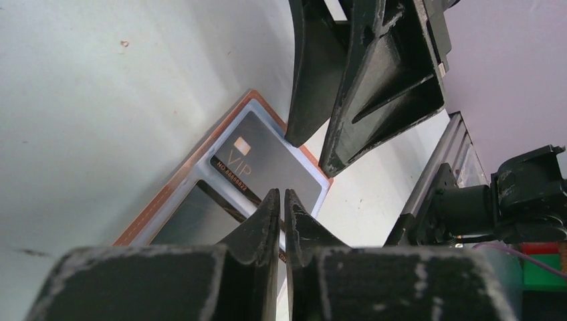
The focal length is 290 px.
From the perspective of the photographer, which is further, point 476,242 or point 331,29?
point 476,242

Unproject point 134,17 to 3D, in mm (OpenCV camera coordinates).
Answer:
(-91, -87, 172)

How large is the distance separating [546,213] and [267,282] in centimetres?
35.6

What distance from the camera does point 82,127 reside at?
140 millimetres

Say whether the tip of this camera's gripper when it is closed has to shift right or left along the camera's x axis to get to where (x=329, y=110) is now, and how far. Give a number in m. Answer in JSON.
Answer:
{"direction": "right", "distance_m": 0.035}

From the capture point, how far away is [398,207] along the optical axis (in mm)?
335

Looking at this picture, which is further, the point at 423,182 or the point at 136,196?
the point at 423,182

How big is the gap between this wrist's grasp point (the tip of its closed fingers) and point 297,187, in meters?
0.07

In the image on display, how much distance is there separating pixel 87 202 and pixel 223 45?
0.14 meters

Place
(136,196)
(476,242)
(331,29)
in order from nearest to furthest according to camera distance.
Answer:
(136,196)
(331,29)
(476,242)

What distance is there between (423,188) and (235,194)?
30.7 centimetres

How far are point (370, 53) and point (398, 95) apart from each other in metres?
0.03

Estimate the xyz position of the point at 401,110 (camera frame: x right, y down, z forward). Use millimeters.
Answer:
(71, -31, 174)

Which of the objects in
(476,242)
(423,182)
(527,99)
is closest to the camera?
(476,242)

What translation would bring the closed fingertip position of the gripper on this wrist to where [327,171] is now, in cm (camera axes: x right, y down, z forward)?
(2.7, -1.2, 2.4)

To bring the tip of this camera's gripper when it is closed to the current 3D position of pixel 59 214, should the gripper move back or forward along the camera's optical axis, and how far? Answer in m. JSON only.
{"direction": "back", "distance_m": 0.023}

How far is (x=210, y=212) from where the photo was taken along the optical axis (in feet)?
0.55

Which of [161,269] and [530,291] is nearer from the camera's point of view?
[161,269]

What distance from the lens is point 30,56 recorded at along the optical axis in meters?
0.13

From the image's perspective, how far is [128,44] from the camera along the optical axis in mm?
166

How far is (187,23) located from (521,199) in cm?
36.0

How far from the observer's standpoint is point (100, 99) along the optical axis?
149 mm

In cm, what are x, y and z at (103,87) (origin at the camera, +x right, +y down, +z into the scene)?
(-9.6, -4.0, 15.1)

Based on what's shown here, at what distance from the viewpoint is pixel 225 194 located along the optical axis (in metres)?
0.18

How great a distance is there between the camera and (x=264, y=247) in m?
0.08

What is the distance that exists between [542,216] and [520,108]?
35.7 cm

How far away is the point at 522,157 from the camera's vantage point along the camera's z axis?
0.33 meters
